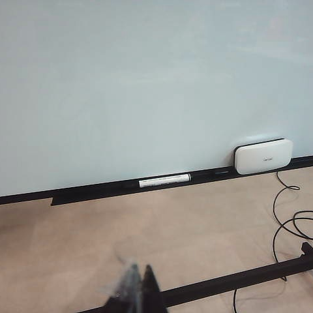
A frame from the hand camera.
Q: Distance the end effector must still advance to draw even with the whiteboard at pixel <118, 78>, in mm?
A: Approx. 436 millimeters.
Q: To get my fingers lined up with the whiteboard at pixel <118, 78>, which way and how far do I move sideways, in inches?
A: Should be 3.1 inches to the left.
